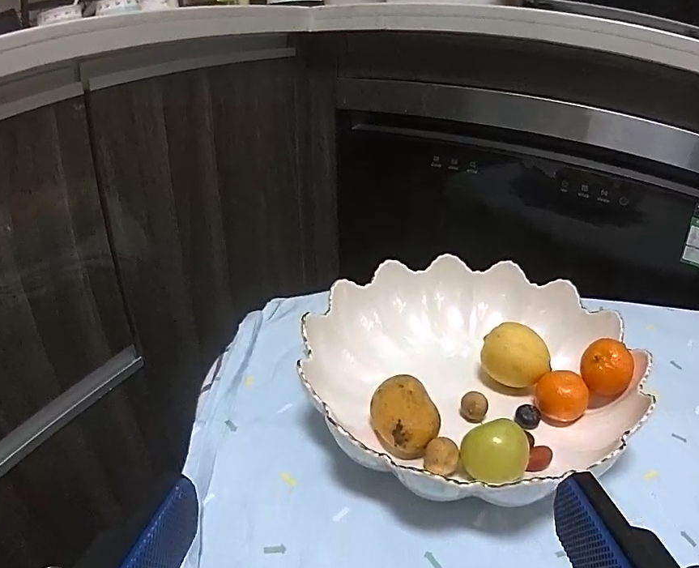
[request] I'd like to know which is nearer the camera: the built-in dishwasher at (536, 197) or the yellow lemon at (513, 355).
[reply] The yellow lemon sits closer.
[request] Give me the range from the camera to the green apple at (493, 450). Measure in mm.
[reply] Depth: 299 millimetres.
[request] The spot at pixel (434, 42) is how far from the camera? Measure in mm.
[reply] Depth: 617 millimetres.
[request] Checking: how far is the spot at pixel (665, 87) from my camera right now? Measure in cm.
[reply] Somewhere near 48.0 centimetres.
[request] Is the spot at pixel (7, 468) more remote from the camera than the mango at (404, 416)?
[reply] yep
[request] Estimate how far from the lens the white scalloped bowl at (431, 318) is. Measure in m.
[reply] Somewhere near 0.469 metres.
